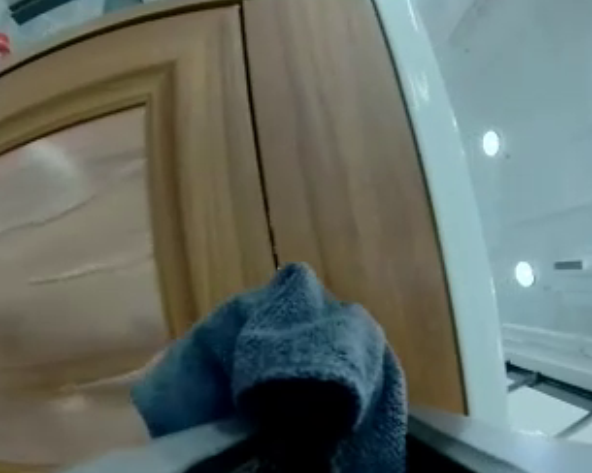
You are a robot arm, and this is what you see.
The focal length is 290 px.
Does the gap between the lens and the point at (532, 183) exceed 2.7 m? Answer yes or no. yes
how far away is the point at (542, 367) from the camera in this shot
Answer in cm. Maybe 384.5 cm.
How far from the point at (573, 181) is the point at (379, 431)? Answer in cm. It comes to 569.6 cm.
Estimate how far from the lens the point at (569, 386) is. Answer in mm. The point at (569, 386) sits about 3226 mm away.
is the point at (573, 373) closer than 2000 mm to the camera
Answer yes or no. no
